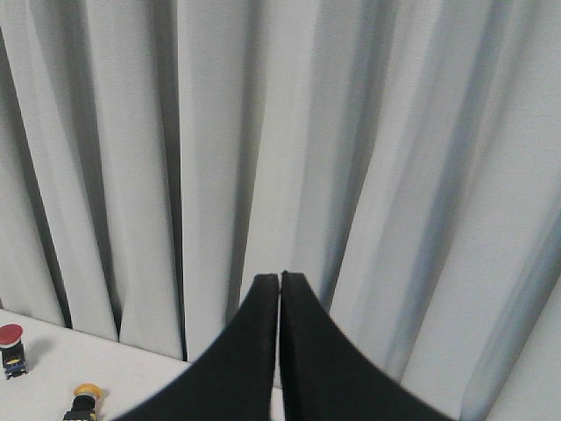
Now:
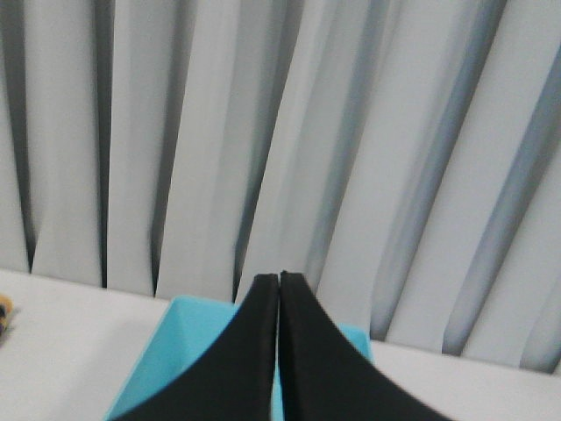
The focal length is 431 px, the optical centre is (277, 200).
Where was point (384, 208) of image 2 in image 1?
[481, 319]
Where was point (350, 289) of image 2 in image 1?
[439, 388]
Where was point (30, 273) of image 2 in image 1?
[118, 342]
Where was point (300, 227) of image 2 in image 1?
[381, 323]
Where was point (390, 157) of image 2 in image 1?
[489, 269]
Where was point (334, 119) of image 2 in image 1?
[420, 221]
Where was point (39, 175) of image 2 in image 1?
[119, 260]
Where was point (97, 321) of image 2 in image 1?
hidden
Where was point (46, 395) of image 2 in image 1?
out of view
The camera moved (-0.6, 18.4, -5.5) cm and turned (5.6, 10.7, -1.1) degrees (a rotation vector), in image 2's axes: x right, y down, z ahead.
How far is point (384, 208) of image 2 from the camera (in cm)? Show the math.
Match in image 1: (481, 319)
Lens distortion: small
With the camera's turn undone = (481, 319) rotated by (-5.6, -10.7, 1.1) degrees = (392, 359)
Disparity in y = 359 − 208 = 151 px
Pixels from centre = 359 − 200 = 159 px
Depth = (focal length × move down − pixels from centre × move ahead) ÷ disparity = (431 × 18.4 − 159 × (-5.5)) ÷ 151 = (7930.4 − (-874.5)) ÷ 151 = 8804.9 ÷ 151 = 58.3 cm
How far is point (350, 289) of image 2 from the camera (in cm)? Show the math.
Match in image 1: (439, 388)
Lens distortion: small
With the camera's turn undone = (439, 388) rotated by (-5.6, -10.7, 1.1) degrees = (354, 432)
Disparity in y = 432 − 289 = 143 px
Pixels from centre = 432 − 200 = 232 px
Depth = (focal length × move down − pixels from centre × move ahead) ÷ disparity = (431 × 18.4 − 232 × (-5.5)) ÷ 143 = (7930.4 − (-1276)) ÷ 143 = 9206.4 ÷ 143 = 64.4 cm
